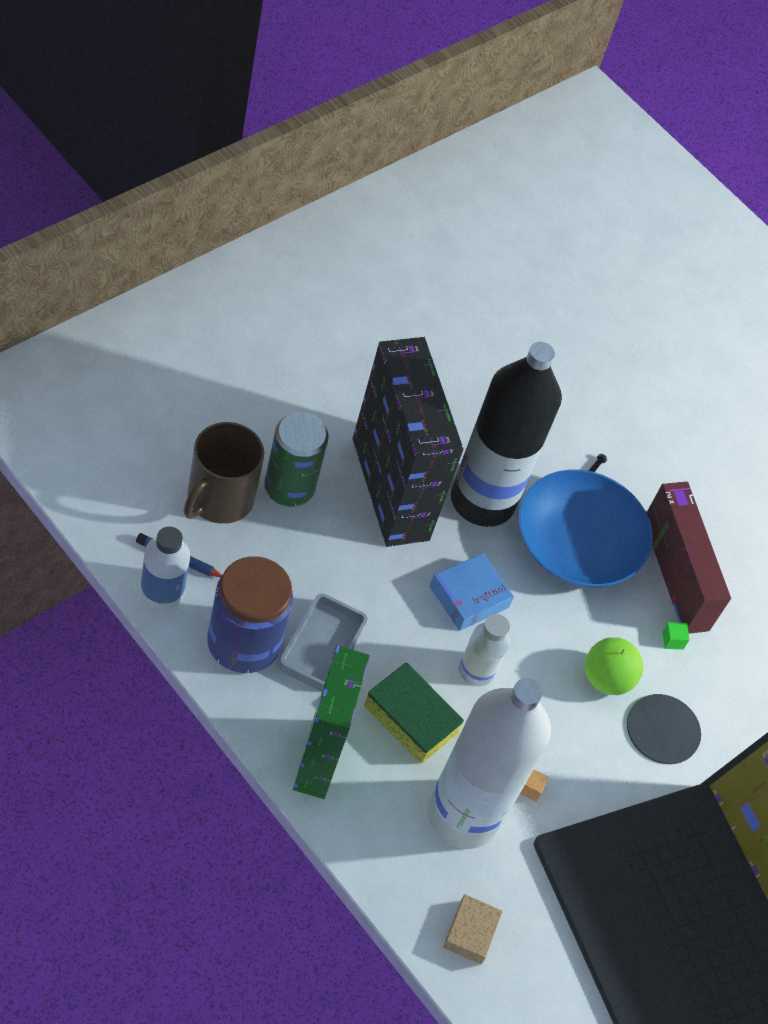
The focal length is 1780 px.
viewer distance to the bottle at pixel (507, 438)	7 feet
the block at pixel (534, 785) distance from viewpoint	7 feet
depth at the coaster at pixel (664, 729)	7 feet
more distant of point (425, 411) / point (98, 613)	point (98, 613)
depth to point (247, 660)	7 feet
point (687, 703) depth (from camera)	7 feet
